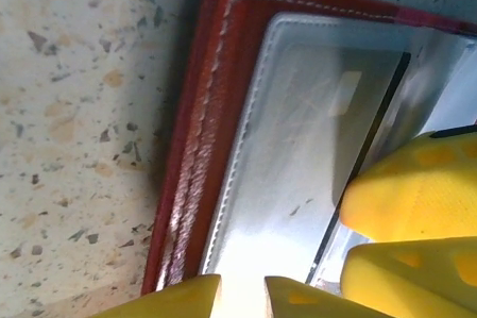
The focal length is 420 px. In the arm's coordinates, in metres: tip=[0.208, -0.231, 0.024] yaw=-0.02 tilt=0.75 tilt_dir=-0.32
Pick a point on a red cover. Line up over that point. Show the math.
Red cover: pixel (240, 2)
Spot straight below the gripper: (214, 268)
Gap right in the picture: about 0.009 m
Gap up in the picture: about 0.062 m
Picture right, in the arm's axes = (cos(yaw), sin(yaw)) = (cos(-0.02), sin(-0.02)) = (1.000, -0.020)
Picture up, in the arm's axes = (-sin(yaw), cos(yaw)) = (0.020, 1.000)
Move = gap right * picture right + gap up * picture up = 0.009 * (1.000, -0.020) + 0.062 * (0.020, 1.000) = (0.010, 0.062) m
Goal = tip + move = (0.208, -0.231) + (0.010, 0.062) = (0.218, -0.169) m
Distance to move = sqrt(0.010^2 + 0.062^2) = 0.063 m
Lined up to begin with (within 0.02 m)? 0.063 >= 0.02, so no
